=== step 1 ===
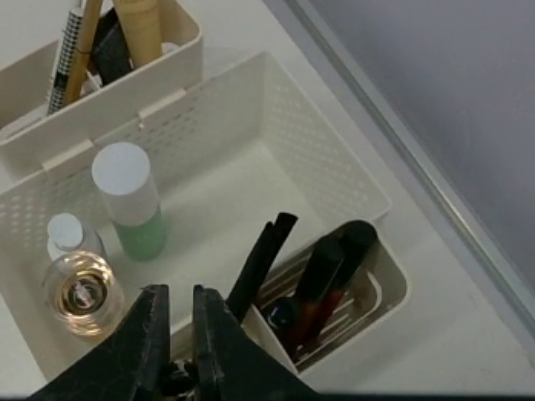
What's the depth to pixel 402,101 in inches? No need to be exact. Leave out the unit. 20
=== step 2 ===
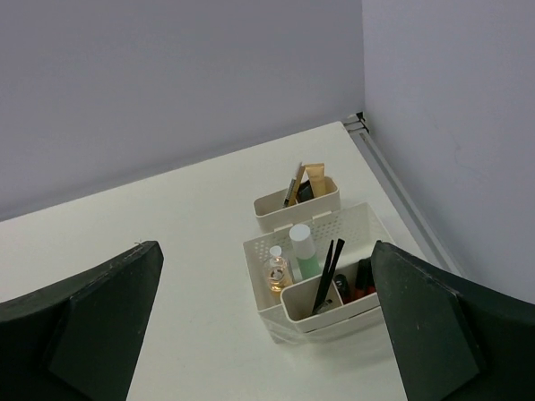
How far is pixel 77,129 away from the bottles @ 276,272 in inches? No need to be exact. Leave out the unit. 23
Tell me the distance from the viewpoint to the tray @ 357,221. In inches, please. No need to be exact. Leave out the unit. 22
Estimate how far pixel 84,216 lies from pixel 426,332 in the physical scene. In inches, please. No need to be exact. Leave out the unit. 33
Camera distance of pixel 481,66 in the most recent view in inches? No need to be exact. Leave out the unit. 16
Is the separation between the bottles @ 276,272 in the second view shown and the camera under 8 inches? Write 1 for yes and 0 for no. 0
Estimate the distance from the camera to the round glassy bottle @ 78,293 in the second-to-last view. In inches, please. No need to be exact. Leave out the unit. 11
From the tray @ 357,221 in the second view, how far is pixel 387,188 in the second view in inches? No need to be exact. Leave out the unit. 7
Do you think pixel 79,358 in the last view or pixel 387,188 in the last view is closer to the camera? pixel 79,358 in the last view
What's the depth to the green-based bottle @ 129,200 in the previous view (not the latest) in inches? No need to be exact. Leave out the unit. 12
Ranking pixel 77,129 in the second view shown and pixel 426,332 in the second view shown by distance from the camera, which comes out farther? pixel 77,129 in the second view shown
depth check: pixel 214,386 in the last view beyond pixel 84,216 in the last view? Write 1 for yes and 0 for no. 0
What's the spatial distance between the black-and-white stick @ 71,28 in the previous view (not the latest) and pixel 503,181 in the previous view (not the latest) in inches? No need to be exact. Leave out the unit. 12
